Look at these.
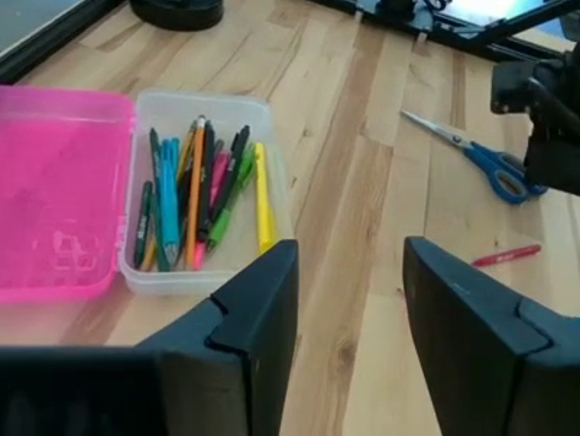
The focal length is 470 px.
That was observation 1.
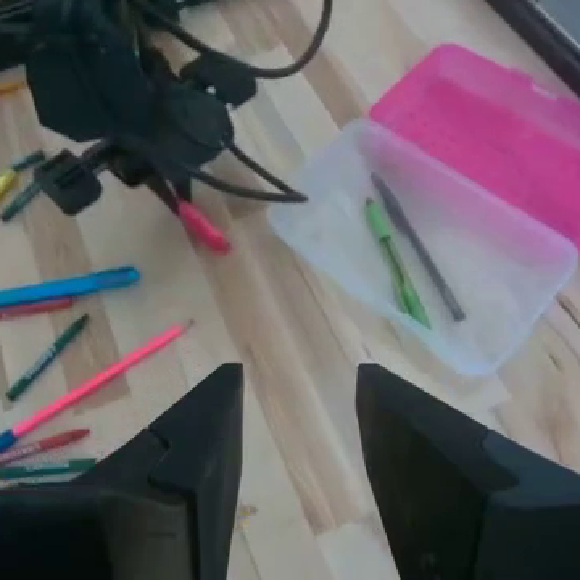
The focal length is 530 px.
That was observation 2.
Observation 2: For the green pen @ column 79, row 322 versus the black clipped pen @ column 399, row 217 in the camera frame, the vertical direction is down.
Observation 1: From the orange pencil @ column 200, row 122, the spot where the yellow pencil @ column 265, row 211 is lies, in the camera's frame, 0.072 metres to the right, 0.087 metres down and 0.056 metres back.
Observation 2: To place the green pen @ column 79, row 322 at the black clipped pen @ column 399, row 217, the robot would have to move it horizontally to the right in the image.
